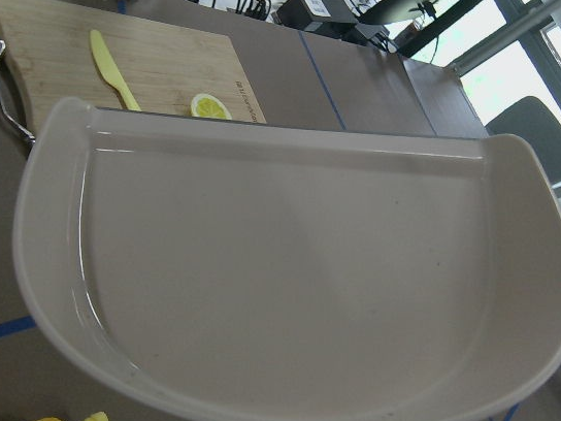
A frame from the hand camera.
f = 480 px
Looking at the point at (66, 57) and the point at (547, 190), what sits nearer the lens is the point at (547, 190).
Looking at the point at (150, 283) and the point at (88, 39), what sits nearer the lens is the point at (150, 283).
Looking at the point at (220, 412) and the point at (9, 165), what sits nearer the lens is the point at (220, 412).
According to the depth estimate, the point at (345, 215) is 0.258m from the camera.
